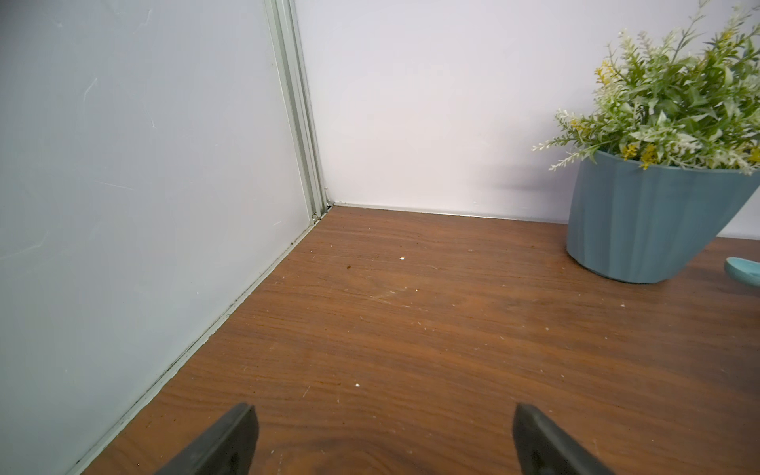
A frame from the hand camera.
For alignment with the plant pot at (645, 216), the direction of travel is right.
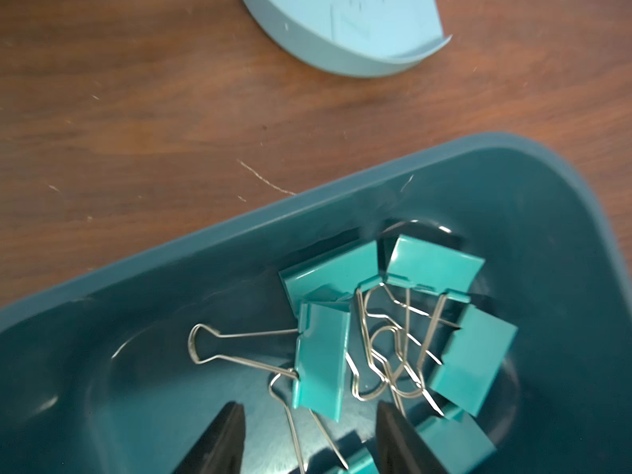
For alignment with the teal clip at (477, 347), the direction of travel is right.
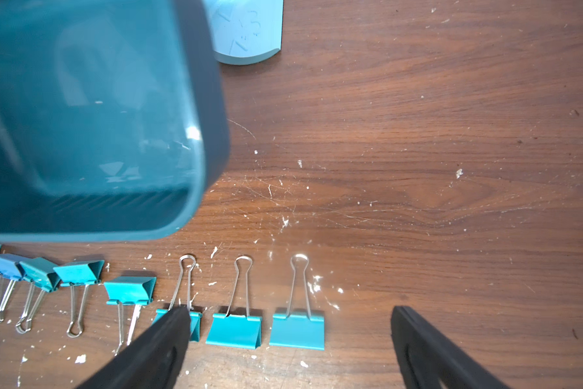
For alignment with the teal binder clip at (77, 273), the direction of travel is left.
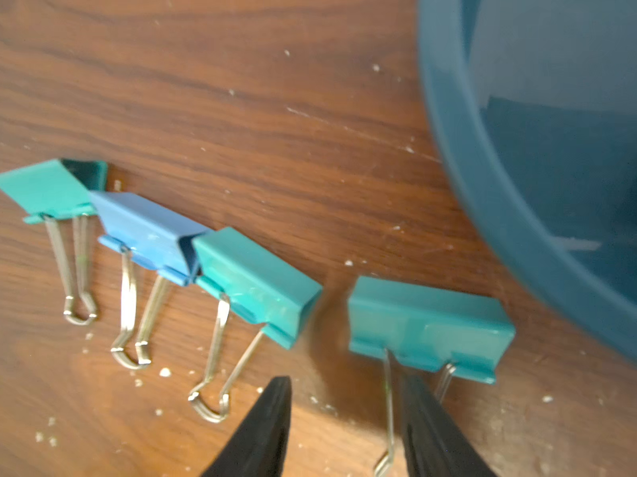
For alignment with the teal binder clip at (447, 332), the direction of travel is right.
